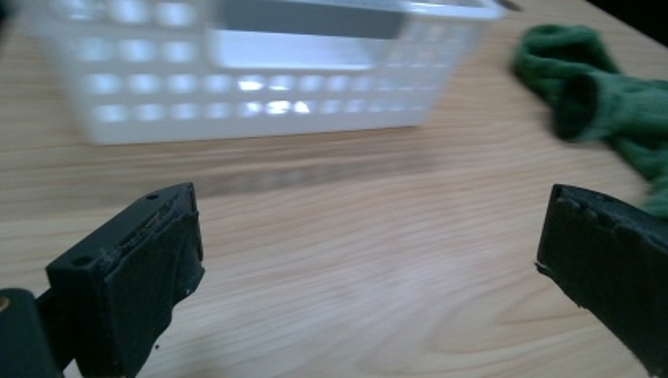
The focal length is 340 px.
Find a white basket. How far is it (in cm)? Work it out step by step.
Location: (237, 71)
Edge pixels: (59, 72), (449, 72)
Apparent span = 449 - 59 = 390 px
True span ≈ 19.1 cm
Depth = focal length × true span / apparent span = 340 × 19.1 / 390 = 16.7 cm
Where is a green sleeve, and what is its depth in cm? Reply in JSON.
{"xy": [605, 101], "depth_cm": 25.4}
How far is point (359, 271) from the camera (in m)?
0.15
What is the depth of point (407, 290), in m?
0.15
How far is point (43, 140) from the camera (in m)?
0.16
